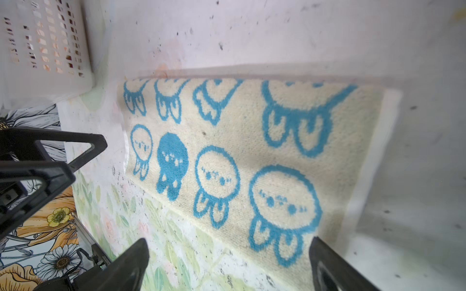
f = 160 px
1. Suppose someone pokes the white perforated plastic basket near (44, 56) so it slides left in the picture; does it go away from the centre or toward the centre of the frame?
away from the centre
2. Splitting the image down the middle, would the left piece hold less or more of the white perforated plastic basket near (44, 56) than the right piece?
more
